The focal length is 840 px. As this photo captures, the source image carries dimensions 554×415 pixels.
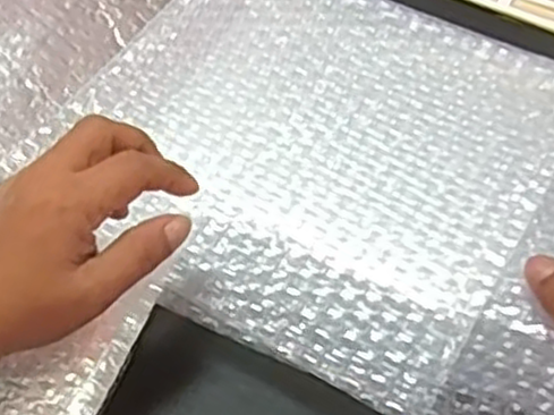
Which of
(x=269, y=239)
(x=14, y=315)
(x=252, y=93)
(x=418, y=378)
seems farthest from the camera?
(x=252, y=93)

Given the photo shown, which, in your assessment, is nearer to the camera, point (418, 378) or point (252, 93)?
point (418, 378)

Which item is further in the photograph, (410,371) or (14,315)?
(410,371)

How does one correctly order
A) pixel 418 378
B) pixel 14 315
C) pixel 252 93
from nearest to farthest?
pixel 14 315
pixel 418 378
pixel 252 93

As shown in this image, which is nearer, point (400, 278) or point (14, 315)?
point (14, 315)

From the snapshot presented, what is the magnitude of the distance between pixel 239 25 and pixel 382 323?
212 millimetres

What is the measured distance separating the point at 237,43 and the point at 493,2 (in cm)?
20.9

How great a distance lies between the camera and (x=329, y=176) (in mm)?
457

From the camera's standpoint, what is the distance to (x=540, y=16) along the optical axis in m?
0.60

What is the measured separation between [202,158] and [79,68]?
10.1cm

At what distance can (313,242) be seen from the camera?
0.44 m

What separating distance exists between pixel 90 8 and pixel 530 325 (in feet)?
1.04

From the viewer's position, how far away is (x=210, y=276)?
428 millimetres

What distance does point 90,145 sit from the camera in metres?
0.36

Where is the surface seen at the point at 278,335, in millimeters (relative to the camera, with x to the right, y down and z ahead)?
(0, 61, 411)

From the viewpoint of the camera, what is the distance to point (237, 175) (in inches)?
18.09

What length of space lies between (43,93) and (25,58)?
2.6 centimetres

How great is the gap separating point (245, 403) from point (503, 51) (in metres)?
0.25

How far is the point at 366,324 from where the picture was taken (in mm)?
411

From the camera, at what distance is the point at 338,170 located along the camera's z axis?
0.46 meters

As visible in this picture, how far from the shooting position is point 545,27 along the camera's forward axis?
1.960ft

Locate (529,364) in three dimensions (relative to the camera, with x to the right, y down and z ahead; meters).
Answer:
(0.113, 0.070, 0.396)

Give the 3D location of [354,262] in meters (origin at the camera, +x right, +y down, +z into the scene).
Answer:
(0.038, 0.027, 0.431)
